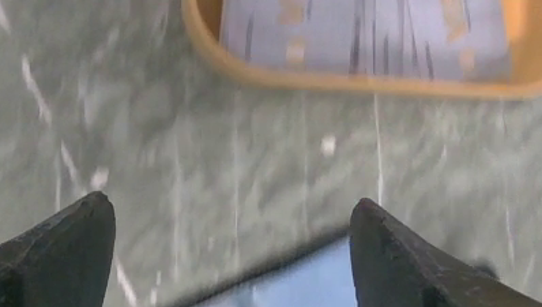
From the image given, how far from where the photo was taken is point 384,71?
0.292 m

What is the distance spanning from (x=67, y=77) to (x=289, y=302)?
0.147 m

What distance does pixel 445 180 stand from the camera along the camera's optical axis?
0.315m

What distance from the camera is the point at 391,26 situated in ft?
0.968

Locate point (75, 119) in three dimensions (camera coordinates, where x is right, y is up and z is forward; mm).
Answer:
(-89, 15, 264)

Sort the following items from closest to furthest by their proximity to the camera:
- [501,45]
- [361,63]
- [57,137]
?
1. [57,137]
2. [361,63]
3. [501,45]

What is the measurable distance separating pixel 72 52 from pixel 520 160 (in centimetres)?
24.2

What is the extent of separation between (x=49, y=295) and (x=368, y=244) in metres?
0.064

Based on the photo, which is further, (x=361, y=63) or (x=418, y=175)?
(x=418, y=175)

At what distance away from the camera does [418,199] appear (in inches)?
12.27

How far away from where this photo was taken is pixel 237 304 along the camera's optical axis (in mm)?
278

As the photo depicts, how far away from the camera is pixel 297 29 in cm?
26.4

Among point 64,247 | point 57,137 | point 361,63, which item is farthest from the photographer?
point 361,63

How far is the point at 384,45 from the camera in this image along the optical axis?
294mm

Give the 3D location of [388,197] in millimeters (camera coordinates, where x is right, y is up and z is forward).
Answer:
(61, -22, 307)

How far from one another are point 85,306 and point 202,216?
159mm

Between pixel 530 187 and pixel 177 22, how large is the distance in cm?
21.2

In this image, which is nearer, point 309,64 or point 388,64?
point 309,64

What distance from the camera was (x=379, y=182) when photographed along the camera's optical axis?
305 mm

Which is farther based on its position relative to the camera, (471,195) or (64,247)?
(471,195)

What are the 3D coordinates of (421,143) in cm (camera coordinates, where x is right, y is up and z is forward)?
(7.9, 0.5, 31.1)

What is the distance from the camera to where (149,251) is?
0.275 m

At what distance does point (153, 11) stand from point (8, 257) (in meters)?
0.192
